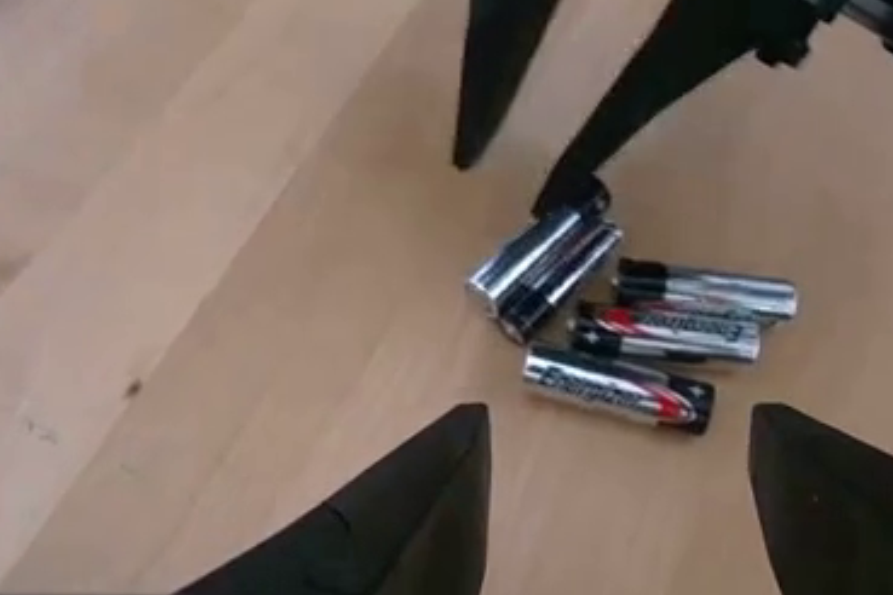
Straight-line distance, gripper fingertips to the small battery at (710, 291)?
Around 11.5 centimeters

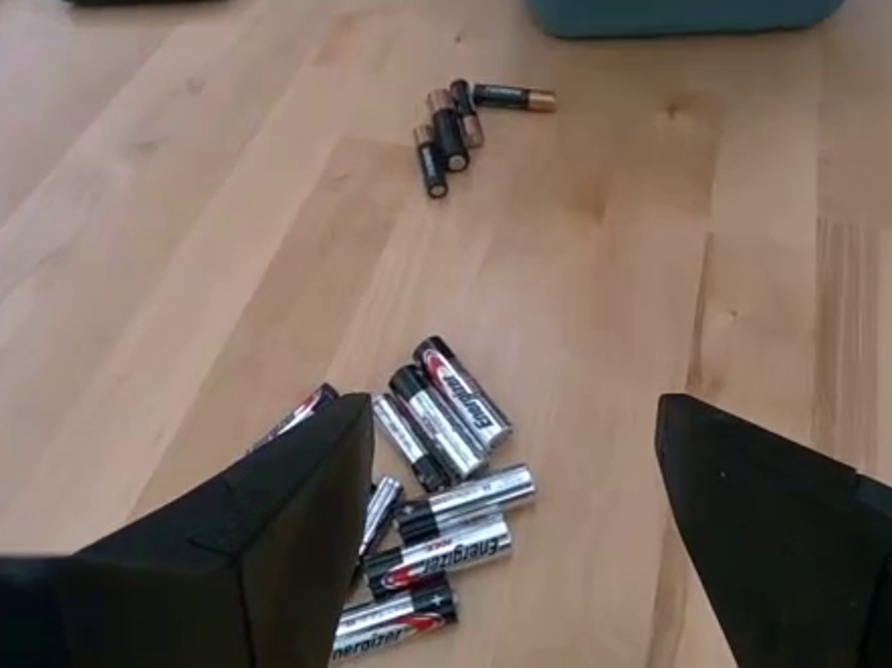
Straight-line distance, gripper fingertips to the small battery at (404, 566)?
Around 12.9 centimeters

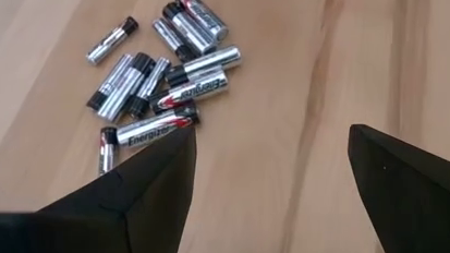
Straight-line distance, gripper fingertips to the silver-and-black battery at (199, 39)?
Around 14.2 centimeters

